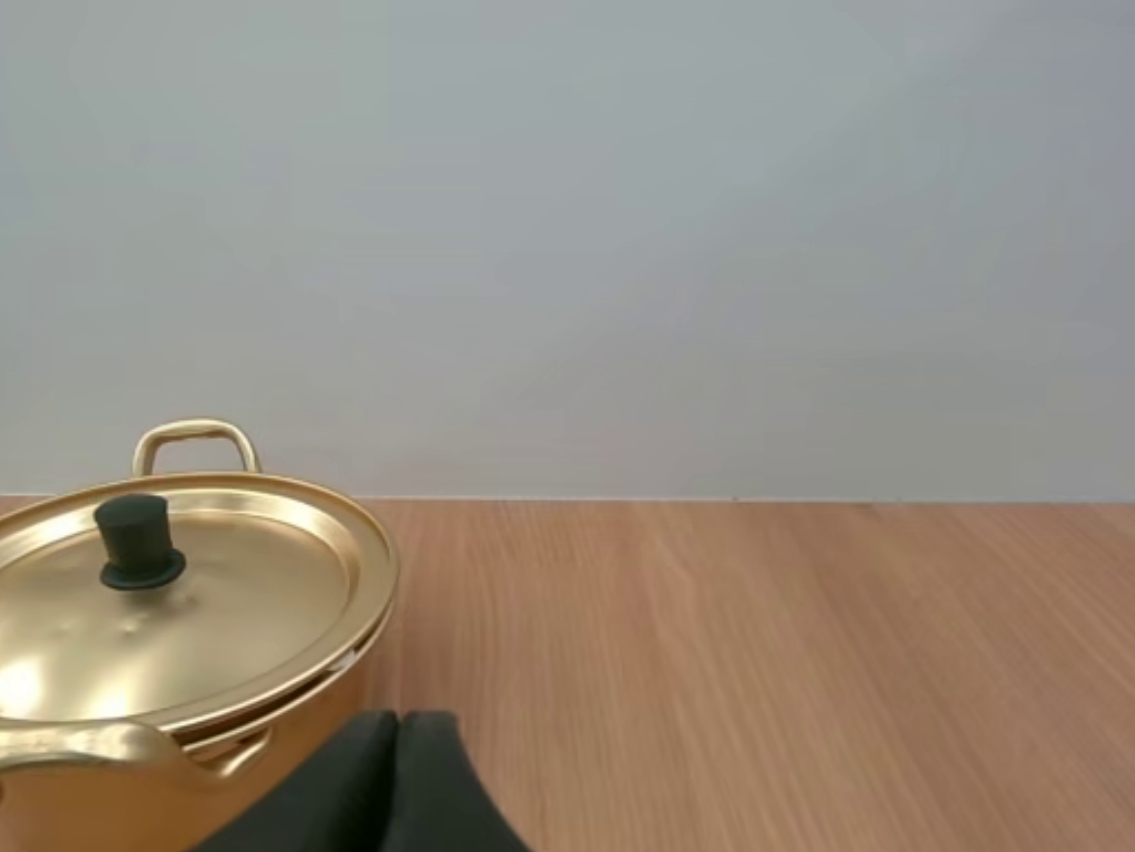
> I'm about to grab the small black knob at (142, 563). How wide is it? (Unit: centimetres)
roughly 2.0 cm
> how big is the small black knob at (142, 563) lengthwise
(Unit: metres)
0.032 m end to end.
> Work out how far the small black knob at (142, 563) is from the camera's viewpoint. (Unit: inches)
Maybe 11.1 in.
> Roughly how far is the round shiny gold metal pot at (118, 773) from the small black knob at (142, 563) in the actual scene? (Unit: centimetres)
8.2 cm or so.
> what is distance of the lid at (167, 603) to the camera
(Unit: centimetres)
Depth: 27.7 cm.
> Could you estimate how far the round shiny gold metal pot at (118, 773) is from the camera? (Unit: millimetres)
Roughly 222 mm from the viewpoint.
